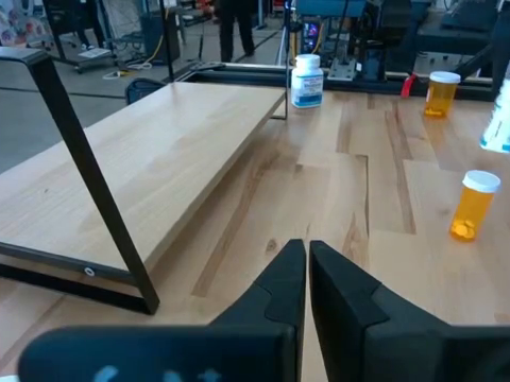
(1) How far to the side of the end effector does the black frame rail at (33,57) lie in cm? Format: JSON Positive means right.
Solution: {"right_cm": -11}
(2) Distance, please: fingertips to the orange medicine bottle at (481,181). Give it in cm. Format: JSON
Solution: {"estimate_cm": 29}
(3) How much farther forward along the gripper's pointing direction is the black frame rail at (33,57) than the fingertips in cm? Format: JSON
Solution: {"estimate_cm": 6}
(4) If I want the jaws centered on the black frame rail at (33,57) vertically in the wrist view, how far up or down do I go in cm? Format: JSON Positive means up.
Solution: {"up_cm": 6}
